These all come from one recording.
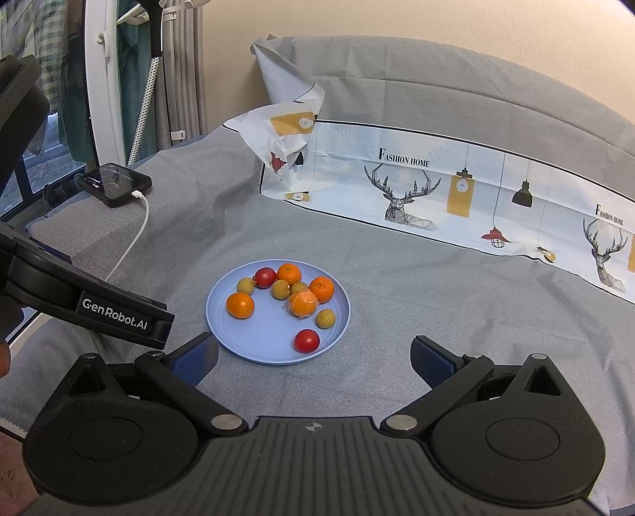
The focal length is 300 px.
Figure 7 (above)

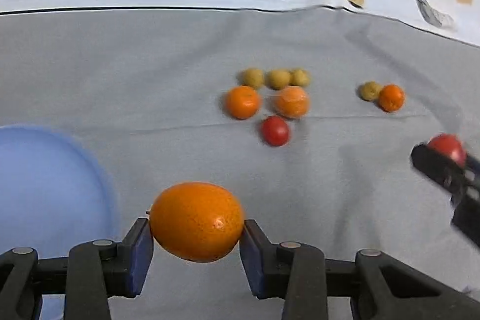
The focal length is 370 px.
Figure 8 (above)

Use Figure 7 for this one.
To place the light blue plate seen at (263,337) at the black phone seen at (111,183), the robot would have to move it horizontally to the left in the image.
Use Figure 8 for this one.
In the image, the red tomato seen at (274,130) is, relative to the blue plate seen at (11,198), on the right.
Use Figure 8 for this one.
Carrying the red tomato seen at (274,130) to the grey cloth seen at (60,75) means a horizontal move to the left in the frame.
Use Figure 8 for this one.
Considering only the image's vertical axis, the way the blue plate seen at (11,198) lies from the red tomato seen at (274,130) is down.
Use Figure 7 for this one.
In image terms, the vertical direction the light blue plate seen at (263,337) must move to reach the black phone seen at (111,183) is up.
